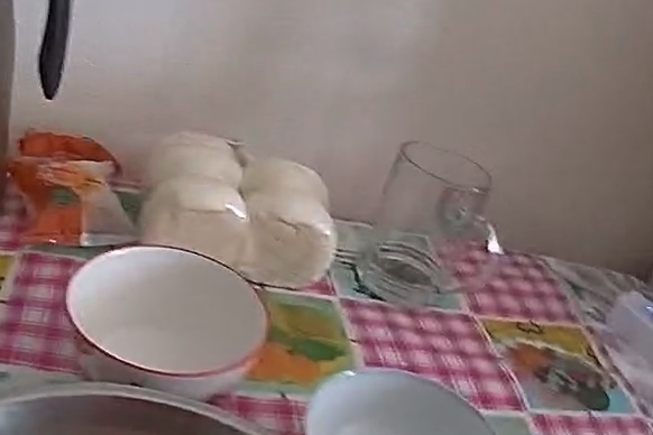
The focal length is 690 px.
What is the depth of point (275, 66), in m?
0.617
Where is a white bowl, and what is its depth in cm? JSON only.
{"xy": [167, 318], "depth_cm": 42.5}
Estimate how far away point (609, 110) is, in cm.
66.3
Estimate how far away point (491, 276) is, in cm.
63.2
